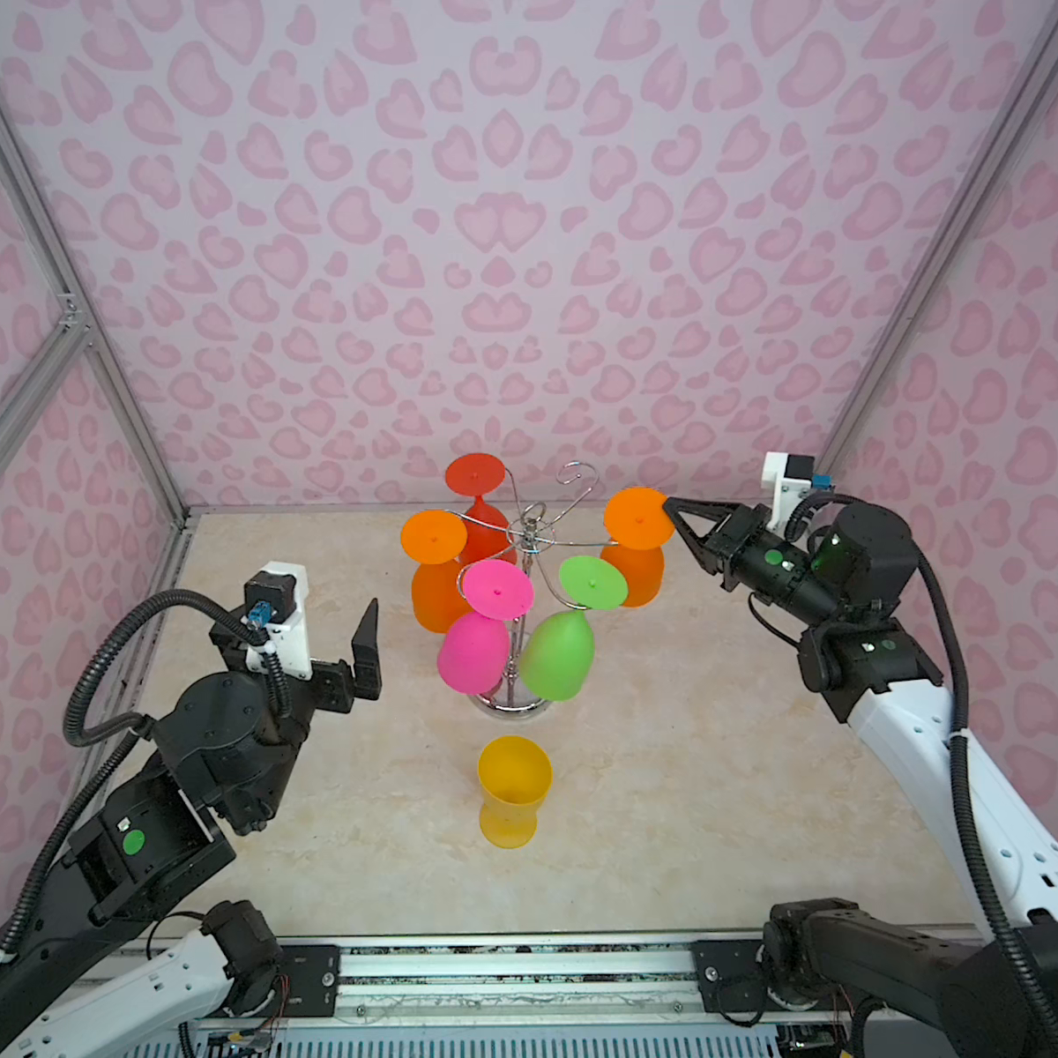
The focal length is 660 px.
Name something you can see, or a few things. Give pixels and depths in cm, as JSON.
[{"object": "pink wine glass", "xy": [473, 654], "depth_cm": 76.7}, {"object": "red wine glass", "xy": [477, 475], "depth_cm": 81.5}]
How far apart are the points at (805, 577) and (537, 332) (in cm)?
57.7
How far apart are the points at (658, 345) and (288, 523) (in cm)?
70.4
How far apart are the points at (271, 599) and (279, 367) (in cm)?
67.8
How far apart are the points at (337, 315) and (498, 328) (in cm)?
24.1
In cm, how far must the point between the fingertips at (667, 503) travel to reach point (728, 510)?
6.7
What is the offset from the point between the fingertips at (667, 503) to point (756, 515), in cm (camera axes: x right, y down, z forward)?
5.6, 1.9, -8.9
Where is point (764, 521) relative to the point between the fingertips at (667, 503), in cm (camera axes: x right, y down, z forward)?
6.6, 2.4, -8.3
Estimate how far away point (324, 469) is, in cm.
119.9
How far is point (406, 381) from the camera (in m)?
1.067
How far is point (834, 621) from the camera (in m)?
0.566
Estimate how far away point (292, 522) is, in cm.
121.6
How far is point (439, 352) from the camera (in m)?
1.032
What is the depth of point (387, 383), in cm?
107.1
